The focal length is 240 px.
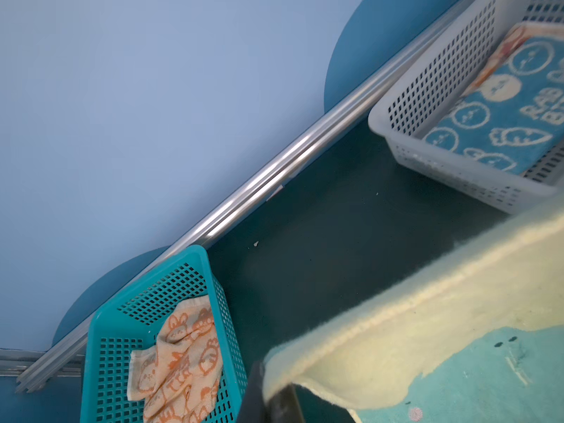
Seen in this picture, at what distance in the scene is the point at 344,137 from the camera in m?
0.515

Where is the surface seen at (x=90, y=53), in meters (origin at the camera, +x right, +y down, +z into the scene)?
(-0.207, -0.159, 0.254)

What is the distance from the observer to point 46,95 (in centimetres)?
25.1

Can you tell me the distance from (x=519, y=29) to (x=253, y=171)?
0.476 metres

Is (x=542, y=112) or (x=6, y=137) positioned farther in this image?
(x=542, y=112)

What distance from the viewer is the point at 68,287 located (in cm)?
38.5

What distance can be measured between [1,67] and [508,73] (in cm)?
63.7

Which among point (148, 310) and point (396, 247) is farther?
point (148, 310)

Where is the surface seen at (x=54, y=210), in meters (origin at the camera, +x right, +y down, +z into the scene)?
(-0.321, -0.002, 0.312)

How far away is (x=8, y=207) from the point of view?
0.283 metres

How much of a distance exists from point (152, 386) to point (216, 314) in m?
0.195

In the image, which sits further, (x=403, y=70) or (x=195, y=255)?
(x=403, y=70)

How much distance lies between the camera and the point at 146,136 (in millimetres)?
327

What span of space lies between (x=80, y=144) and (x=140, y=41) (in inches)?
5.49

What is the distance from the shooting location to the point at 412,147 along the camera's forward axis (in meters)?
0.324

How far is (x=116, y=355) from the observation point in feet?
1.236

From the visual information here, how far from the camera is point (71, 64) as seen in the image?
0.250 m
